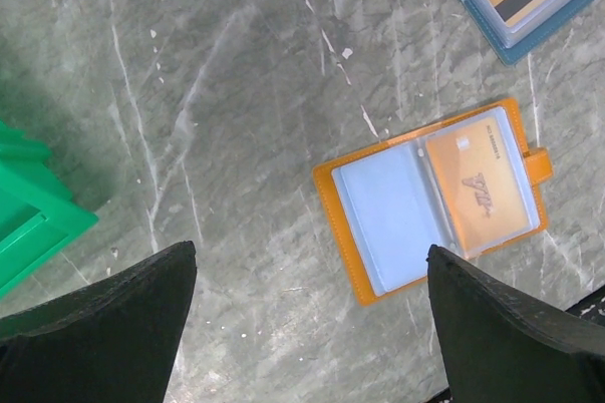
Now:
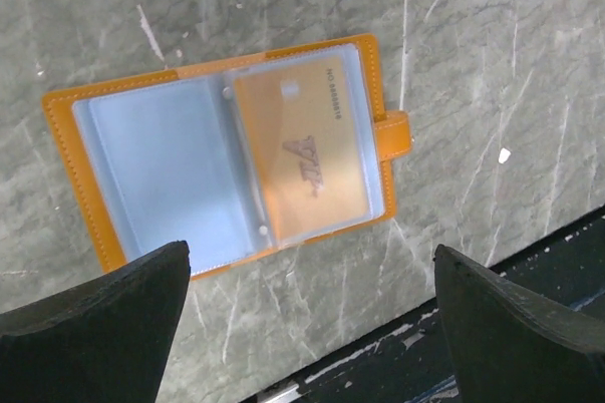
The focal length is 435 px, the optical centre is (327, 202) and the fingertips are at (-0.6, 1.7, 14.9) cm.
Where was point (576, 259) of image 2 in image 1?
out of view
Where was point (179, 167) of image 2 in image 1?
[395, 205]
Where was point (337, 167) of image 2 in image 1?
[501, 193]
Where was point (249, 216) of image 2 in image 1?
[443, 235]
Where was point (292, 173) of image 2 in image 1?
[470, 201]
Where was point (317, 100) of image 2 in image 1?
[482, 148]
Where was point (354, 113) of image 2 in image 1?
[509, 153]
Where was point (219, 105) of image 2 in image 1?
[417, 160]
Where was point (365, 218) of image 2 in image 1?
[527, 229]
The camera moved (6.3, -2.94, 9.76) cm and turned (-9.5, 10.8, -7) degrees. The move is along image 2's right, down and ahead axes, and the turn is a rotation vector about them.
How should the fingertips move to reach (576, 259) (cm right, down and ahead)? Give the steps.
Same point in image 1: out of view, so can't triangulate
Estimated depth ≈ 32.5 cm
Right of the camera ≈ 18.8 cm
Down from the camera ≈ 4.3 cm
From the fingertips = (right, down, depth) - fingertips = (18.8, 4.3, 32.5) - (-0.6, 1.7, 14.9) = (19.4, 2.6, 17.6) cm
Between the fingers? no
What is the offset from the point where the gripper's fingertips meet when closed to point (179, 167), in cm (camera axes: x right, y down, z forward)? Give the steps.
Same point in image 1: (395, 205)
Lens distortion: small
With the camera's turn undone = (395, 205) rotated by (9.5, -10.8, 7) degrees = (316, 136)
Parallax in x = 316 - 179 = 137 px
Pixels from centre = 316 - 327 = -11 px
Depth = (focal length * move right - pixels from centre * move ahead) / parallax = (435 * 6.3 - (-11) * 9.76) / 137 = (2740.5 - (-107.36)) / 137 = 2847.86 / 137 = 20.8 cm
Right of the camera = (x - centre x) * depth / focal length = (179 - 327) * 20.8 / 435 = -7.1 cm
Down from the camera = (y - centre y) * depth / focal length = (167 - 202) * 20.8 / 435 = -1.7 cm
From the fingertips = (right, down, depth) - fingertips = (-7.1, -1.7, 20.8) - (-0.6, 1.7, 14.9) = (-6.5, -3.4, 5.9) cm
Between the fingers? no
